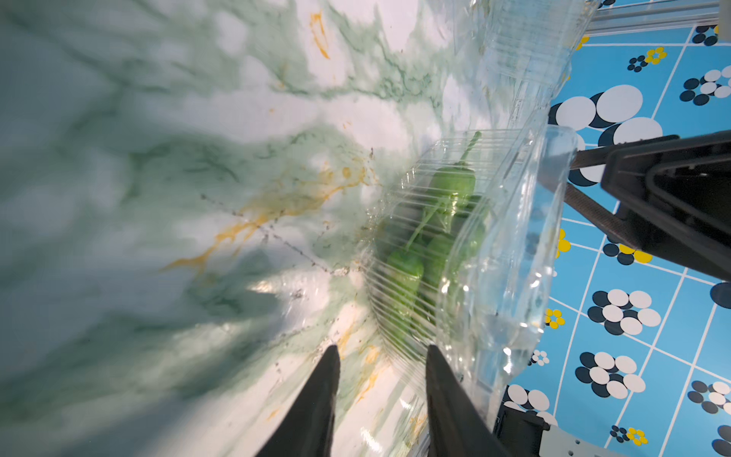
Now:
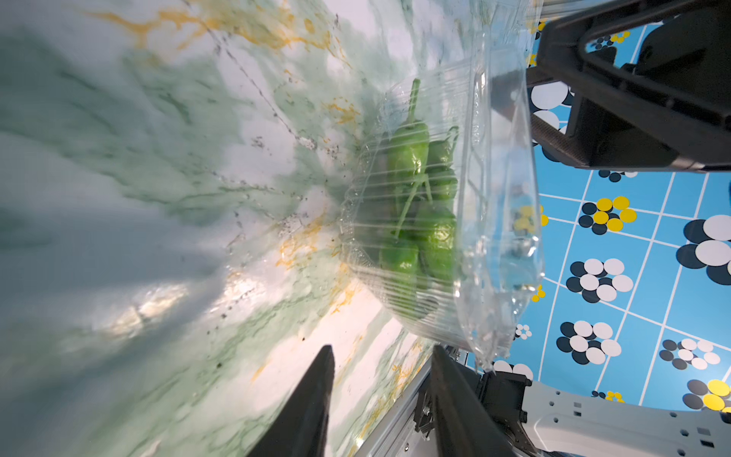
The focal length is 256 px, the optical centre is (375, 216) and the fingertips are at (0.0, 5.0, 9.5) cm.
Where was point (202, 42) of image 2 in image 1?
[252, 240]
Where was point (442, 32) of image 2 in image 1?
[470, 106]
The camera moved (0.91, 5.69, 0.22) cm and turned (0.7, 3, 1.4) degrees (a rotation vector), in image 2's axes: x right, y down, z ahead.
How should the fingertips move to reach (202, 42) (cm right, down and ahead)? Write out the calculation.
In image 1: (252, 240)
Lens distortion: small
Corrected for the turn = (252, 240) rotated by (-0.7, -3, -1.4) degrees = (236, 247)
Shift in y = 247 - 42 = 205 px
Pixels from centre = 247 - 216 = 31 px
Depth = (focal length × move down - pixels from centre × move ahead) / shift = (256 × 5.69 - 31 × 0.22) / 205 = (1456.64 - 6.82) / 205 = 1449.82 / 205 = 7.1 cm
Right of the camera ≈ -4.8 cm
Down from the camera ≈ -4.5 cm
From the fingertips = (right, down, depth) - fingertips = (-4.8, -4.5, 7.1) - (0.0, 5.0, 9.5) = (-4.8, -9.5, -2.4) cm
Between the fingers? no
